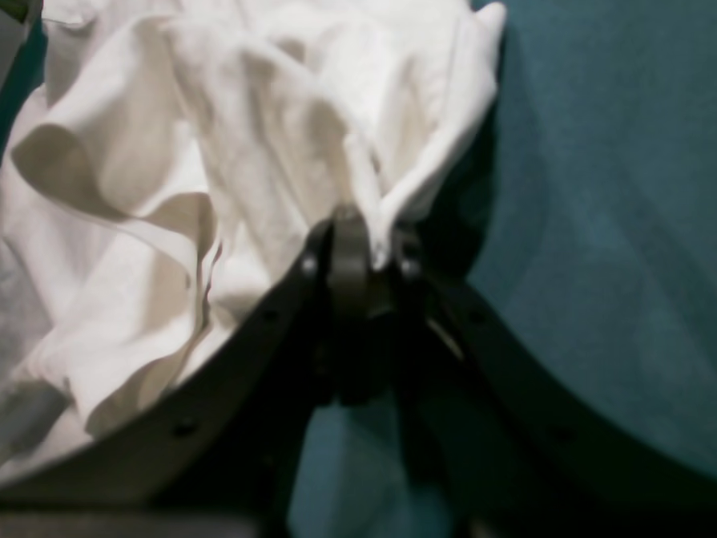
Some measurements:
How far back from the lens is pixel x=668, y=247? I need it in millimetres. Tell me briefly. 90 mm, roughly.
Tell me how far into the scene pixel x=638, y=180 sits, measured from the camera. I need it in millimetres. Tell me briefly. 96 mm.
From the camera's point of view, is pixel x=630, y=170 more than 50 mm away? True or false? true
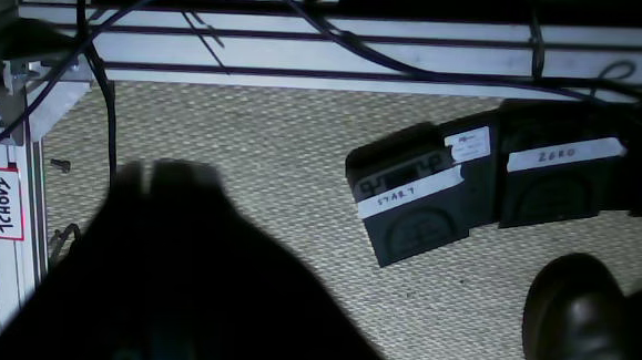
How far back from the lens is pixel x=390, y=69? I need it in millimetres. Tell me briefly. 542 mm, roughly.
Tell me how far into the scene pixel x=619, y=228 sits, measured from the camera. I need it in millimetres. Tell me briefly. 706 mm.
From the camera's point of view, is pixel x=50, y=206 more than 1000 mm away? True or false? false
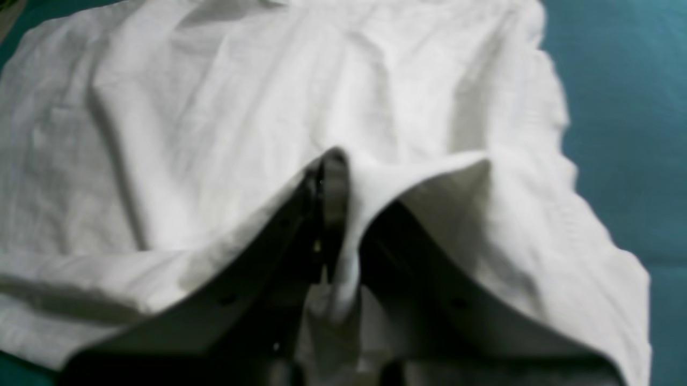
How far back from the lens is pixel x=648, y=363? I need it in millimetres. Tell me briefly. 130 mm, roughly.
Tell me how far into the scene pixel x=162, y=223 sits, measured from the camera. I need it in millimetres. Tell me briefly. 215 mm.
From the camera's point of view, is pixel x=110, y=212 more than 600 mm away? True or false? false
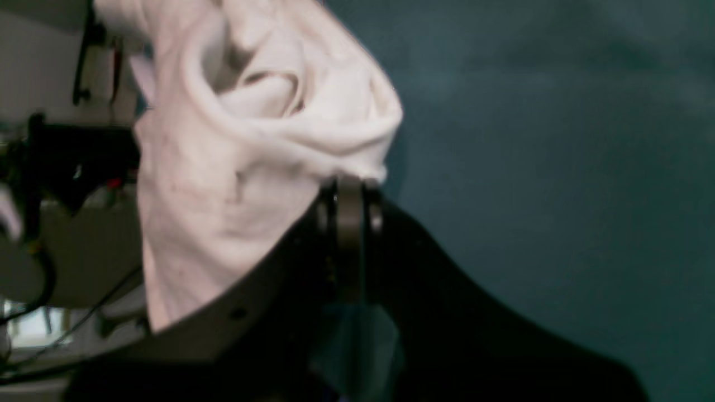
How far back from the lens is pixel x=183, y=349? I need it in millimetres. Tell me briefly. 49 mm, roughly.
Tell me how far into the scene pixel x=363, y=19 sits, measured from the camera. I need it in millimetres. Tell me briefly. 155 mm.
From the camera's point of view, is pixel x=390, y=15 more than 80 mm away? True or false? true
